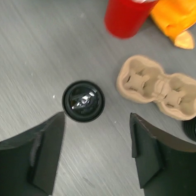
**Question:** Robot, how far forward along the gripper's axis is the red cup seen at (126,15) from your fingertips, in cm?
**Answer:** 28.4 cm

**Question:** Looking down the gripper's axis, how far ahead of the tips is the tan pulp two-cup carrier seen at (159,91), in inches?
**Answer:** 6.8 in

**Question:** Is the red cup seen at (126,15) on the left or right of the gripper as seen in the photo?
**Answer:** right

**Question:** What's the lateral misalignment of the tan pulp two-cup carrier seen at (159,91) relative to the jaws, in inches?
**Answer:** right by 5.6 in

